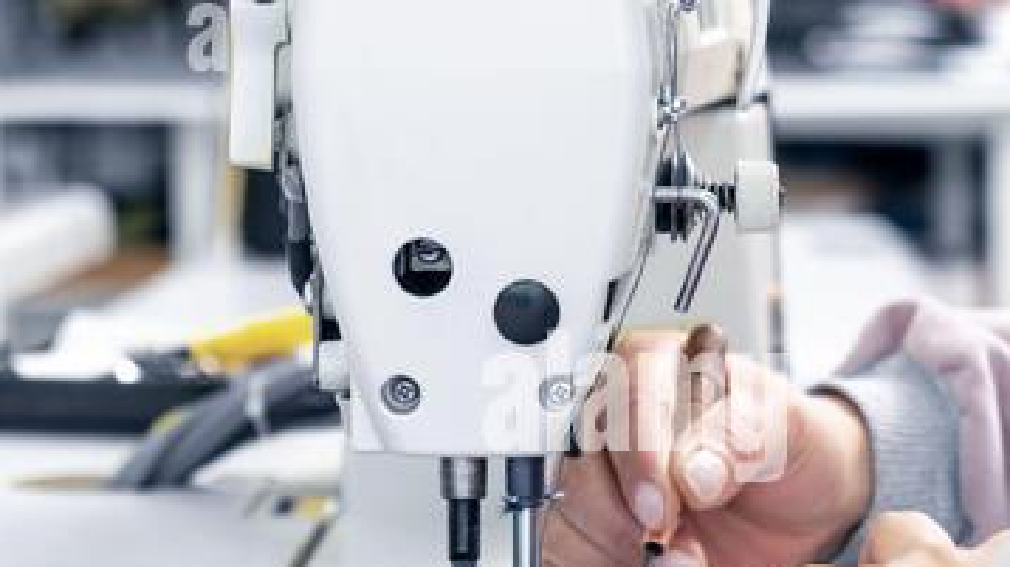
Measured from the camera, the point at (193, 503) sits behind the metal lever at (703, 238) by 0.28 meters.
Seen from the camera, the gray ribbed cuff at (907, 447) lies at a depth of 1.57 meters.
Seen from the camera, the point at (545, 277) lies at a depth of 1.37 meters.
The range from the camera to the point at (701, 421) is 1.51 meters.
The distance between the lens and the point at (345, 204) is 1.36 meters.
